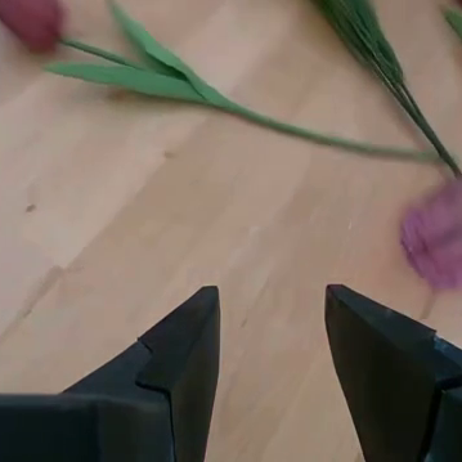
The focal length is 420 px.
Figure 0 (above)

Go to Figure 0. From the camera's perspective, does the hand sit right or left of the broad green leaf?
right

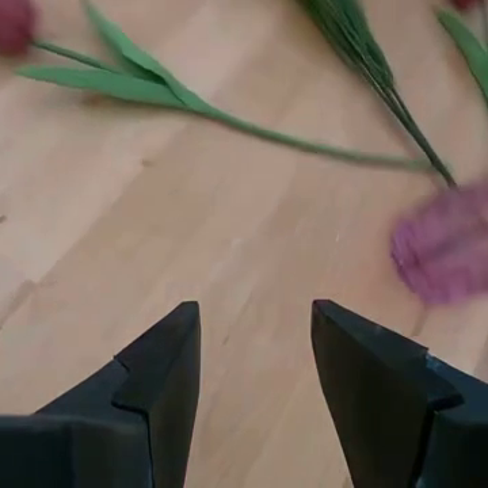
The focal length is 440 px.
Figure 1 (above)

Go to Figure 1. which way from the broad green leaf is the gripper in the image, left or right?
right

